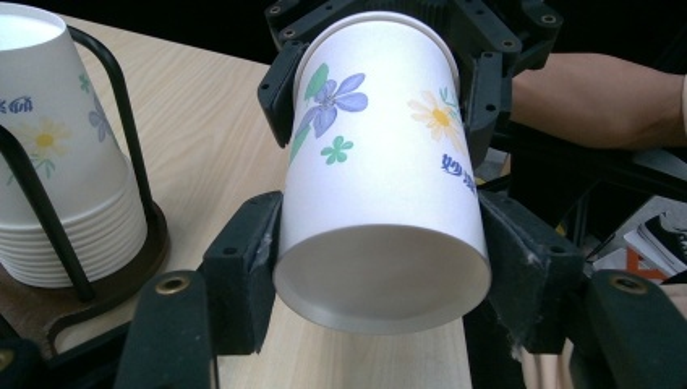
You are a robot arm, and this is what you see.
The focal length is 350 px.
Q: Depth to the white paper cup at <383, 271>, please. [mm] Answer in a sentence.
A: From where the picture was taken, the white paper cup at <383, 271> is about 78 millimetres away.
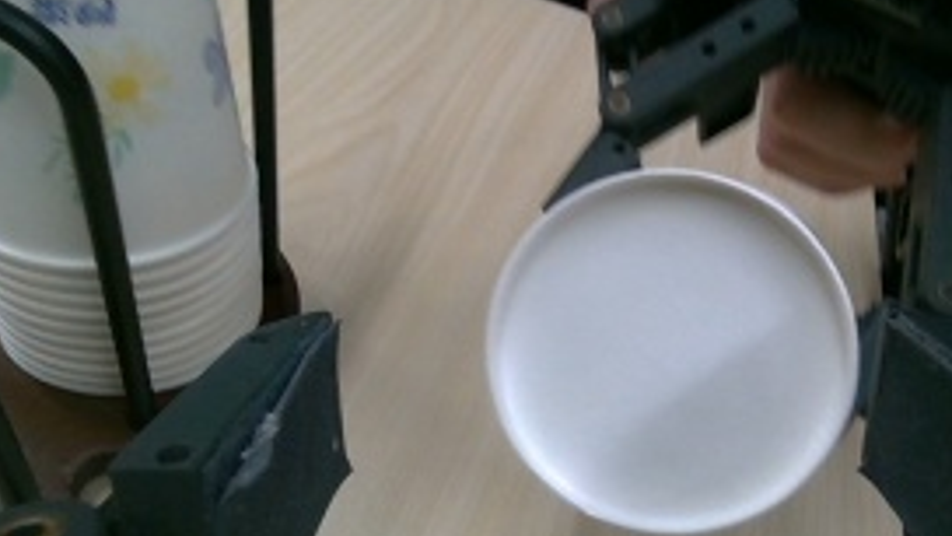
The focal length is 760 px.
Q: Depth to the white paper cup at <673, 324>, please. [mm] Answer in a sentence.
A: From where the picture was taken, the white paper cup at <673, 324> is about 112 millimetres away.
